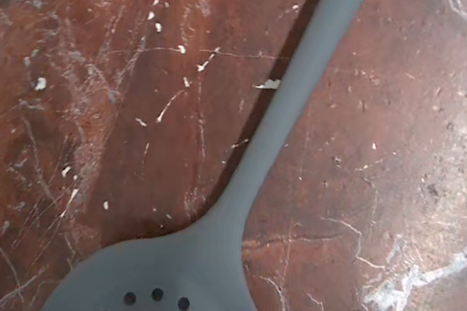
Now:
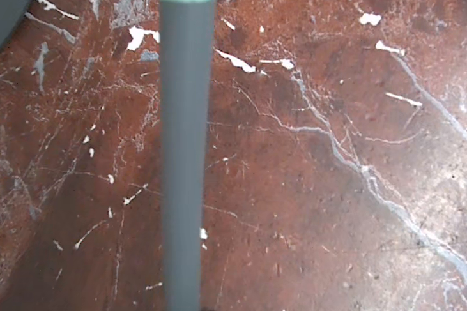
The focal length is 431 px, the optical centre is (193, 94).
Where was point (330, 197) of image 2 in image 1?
[410, 24]
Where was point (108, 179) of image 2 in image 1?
[179, 50]
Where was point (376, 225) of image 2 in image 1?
[463, 43]
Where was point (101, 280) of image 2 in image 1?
[188, 146]
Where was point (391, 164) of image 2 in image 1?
out of view
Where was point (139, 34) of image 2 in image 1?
out of view
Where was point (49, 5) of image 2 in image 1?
out of view
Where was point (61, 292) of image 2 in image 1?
[152, 164]
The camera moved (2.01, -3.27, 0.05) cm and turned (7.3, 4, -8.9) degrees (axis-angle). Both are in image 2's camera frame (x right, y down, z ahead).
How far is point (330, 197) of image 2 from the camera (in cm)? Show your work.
In image 1: (410, 24)
Lens distortion: small, but non-square pixels can throw off triangulation
Estimated depth ≈ 18.7 cm
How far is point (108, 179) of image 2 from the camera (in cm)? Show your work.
In image 1: (179, 50)
Lens distortion: small, but non-square pixels can throw off triangulation
Estimated depth ≈ 19.9 cm
